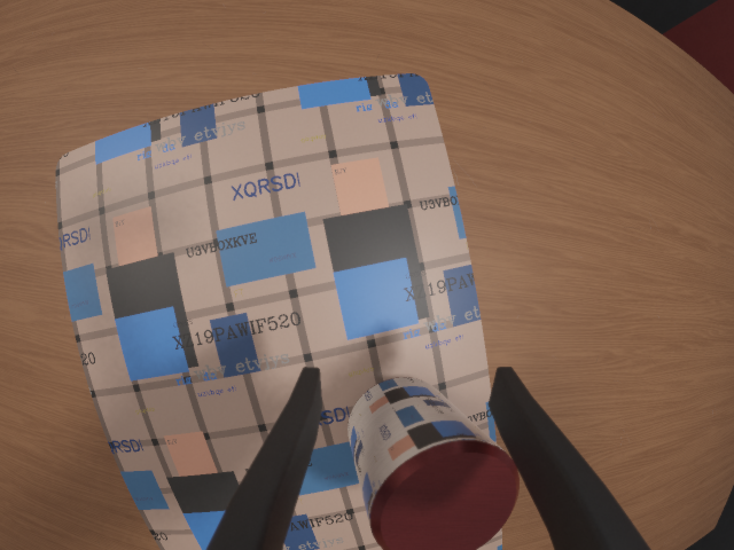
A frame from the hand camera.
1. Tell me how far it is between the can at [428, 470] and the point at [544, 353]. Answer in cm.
About 17.4 cm
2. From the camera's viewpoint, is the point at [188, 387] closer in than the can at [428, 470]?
No
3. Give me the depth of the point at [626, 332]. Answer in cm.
About 27.7 cm
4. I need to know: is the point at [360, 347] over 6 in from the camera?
Yes
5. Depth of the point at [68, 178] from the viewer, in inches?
About 8.2 in
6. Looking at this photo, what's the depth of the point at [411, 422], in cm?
About 16.8 cm
